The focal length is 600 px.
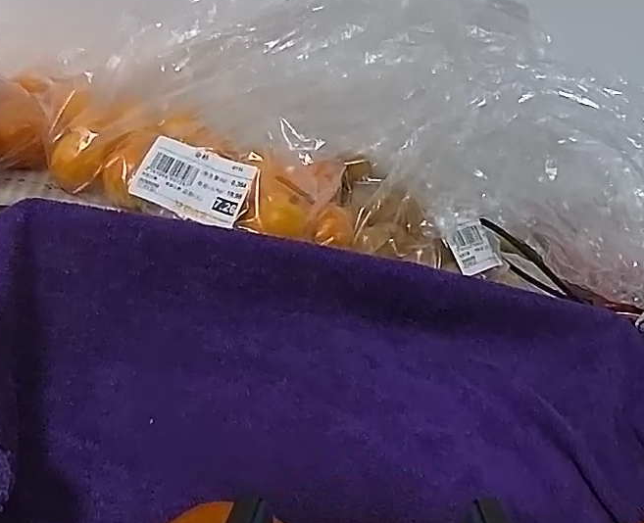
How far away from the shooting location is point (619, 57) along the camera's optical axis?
1.428 feet

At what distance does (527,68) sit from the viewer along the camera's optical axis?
0.400m

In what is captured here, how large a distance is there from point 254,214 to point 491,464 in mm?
160

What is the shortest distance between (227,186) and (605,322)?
0.221 meters

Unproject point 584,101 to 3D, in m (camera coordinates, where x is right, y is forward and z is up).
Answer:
(0.178, 0.382, 0.117)

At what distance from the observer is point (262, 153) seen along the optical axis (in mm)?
311

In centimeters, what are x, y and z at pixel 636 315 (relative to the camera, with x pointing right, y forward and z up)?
(20.0, 34.7, -2.9)

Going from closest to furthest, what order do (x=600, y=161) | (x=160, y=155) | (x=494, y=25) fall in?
(x=160, y=155) < (x=494, y=25) < (x=600, y=161)

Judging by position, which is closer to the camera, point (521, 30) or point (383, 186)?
point (383, 186)

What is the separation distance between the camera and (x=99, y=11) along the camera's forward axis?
331 millimetres

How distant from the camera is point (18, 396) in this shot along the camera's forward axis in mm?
158

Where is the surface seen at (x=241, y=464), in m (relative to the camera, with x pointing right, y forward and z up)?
(-0.026, 0.182, -0.064)

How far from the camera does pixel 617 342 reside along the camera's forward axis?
0.312 m

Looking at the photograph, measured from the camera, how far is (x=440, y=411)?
243 millimetres

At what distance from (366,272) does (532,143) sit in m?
0.214

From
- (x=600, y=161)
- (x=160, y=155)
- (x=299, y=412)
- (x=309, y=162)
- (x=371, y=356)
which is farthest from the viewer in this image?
(x=600, y=161)

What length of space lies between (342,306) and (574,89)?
250mm

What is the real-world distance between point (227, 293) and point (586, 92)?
292mm

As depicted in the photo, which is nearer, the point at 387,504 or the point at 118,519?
the point at 118,519

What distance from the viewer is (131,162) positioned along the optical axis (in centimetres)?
29.2

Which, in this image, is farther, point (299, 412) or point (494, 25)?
point (494, 25)

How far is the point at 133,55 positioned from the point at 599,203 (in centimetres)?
34.6

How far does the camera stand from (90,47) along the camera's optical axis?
328 millimetres
